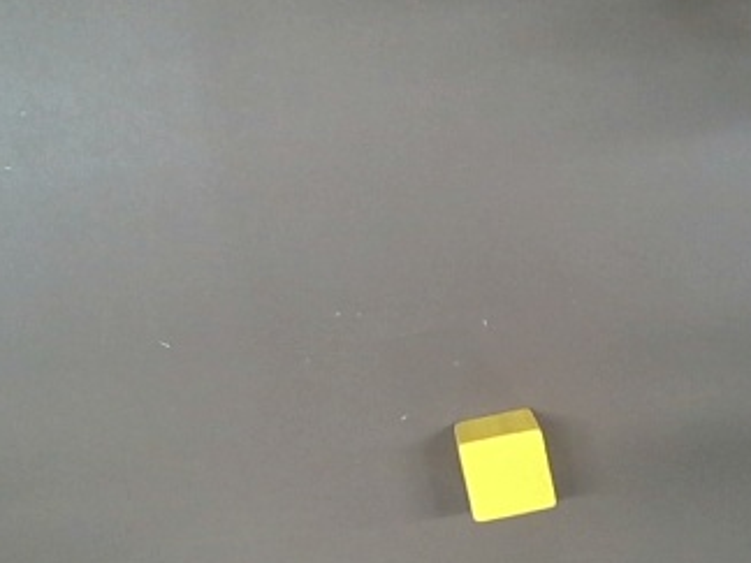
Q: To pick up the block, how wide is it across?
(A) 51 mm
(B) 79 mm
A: A
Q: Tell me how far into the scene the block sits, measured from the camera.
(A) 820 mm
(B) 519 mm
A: B
